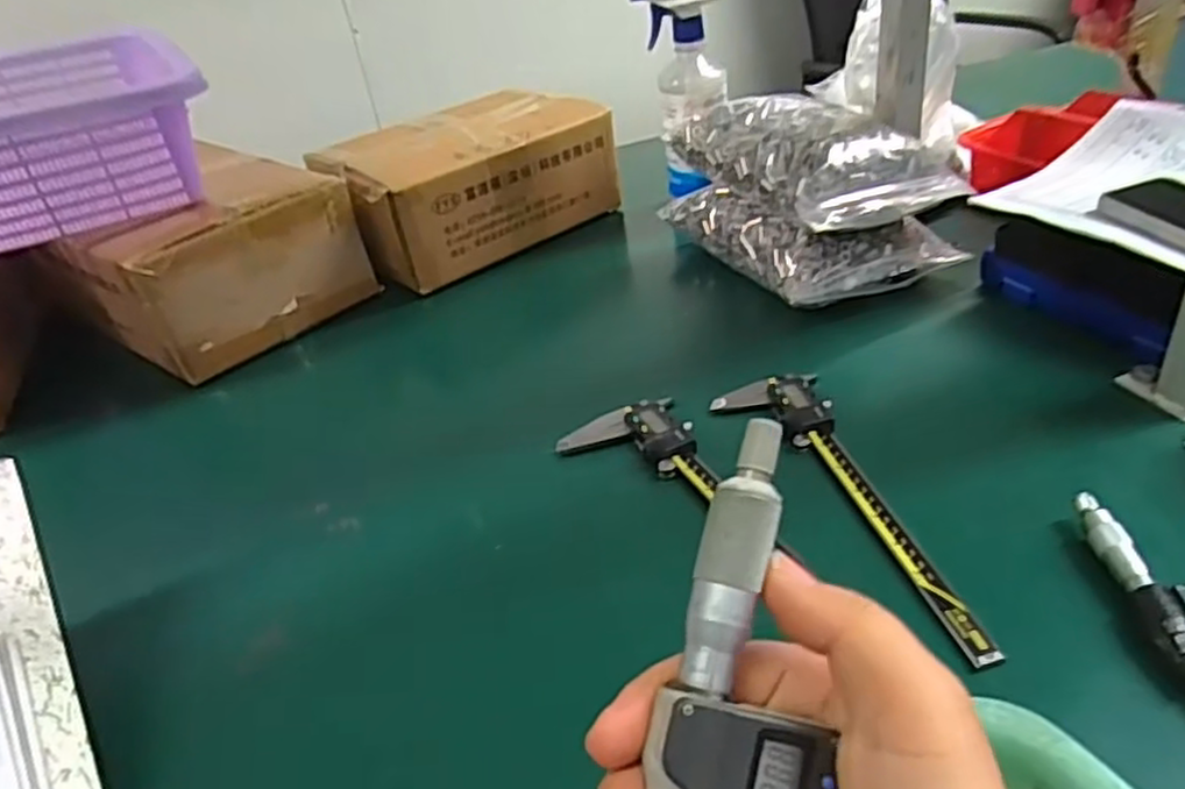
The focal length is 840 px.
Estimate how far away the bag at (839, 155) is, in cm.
73.8
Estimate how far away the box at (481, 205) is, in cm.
85.9
